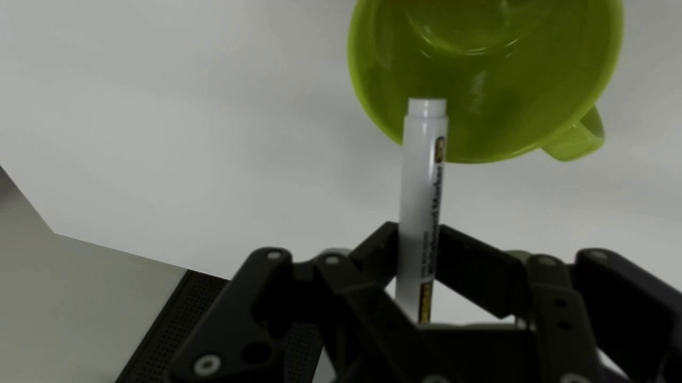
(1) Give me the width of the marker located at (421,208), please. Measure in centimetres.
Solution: Best guess: 1.4 centimetres.
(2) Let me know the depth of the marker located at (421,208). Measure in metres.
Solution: Roughly 0.139 metres from the viewpoint.
